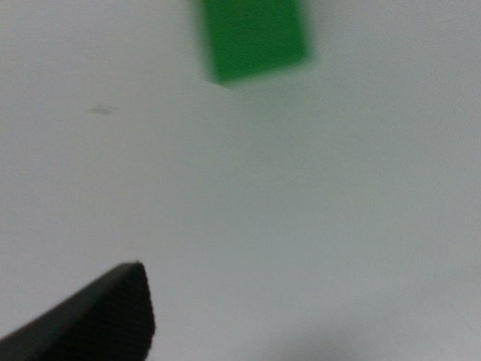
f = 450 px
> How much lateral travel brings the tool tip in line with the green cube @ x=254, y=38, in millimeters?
left by 34
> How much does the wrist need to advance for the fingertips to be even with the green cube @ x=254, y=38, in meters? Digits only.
0.124
